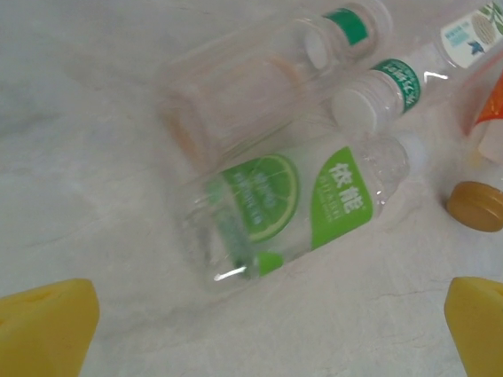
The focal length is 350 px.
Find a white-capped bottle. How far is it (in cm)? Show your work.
Position in the image: (461, 42)
Edge pixels: (405, 39), (442, 96)
Size in pixels = sqrt((442 - 405)^2 + (96 - 39)^2) = 68 px
Actual size ≈ 4.9 cm
Distance from the camera = focal length * actual size / size in pixels = 350 * 4.9 / 68 = 25.2 cm
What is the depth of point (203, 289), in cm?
20.1
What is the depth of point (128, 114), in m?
0.207
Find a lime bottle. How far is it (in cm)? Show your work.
Position in the image: (254, 216)
Edge pixels: (285, 151), (321, 245)
Size in pixels = sqrt((321 - 285)^2 + (245 - 151)^2) = 101 px
Actual size ≈ 5.1 cm
Distance from the camera = focal length * actual size / size in pixels = 350 * 5.1 / 101 = 17.7 cm
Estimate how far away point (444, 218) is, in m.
0.275
